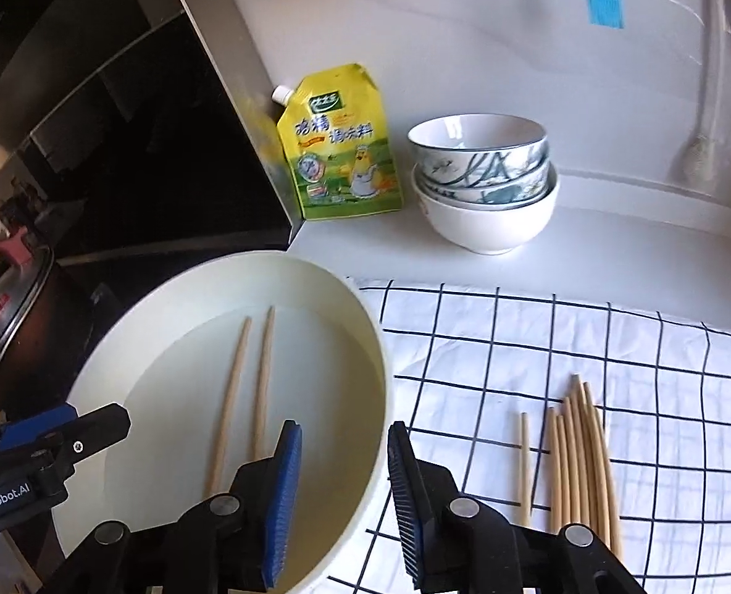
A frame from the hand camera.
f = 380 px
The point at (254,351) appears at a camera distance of 31 cm.
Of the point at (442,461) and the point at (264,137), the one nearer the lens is the point at (442,461).
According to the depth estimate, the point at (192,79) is 31 cm from the camera.
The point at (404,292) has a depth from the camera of 32 cm.
